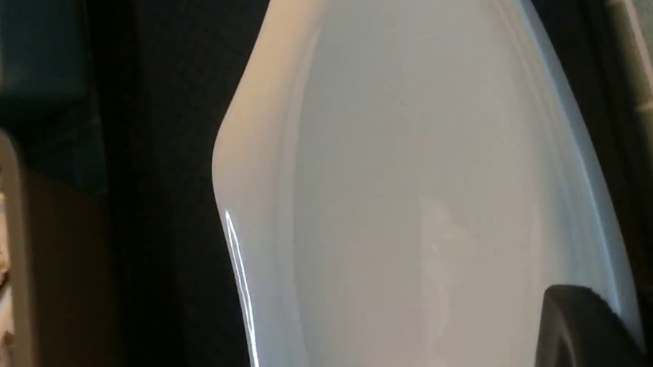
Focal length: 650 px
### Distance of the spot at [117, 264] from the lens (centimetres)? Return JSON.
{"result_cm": 41.4}

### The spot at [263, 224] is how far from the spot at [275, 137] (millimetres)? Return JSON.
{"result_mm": 36}

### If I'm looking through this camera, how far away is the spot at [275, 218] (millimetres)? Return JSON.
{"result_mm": 260}

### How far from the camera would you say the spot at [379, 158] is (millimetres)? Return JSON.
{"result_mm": 219}

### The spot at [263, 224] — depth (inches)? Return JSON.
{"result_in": 10.5}

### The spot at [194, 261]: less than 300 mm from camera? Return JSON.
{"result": false}

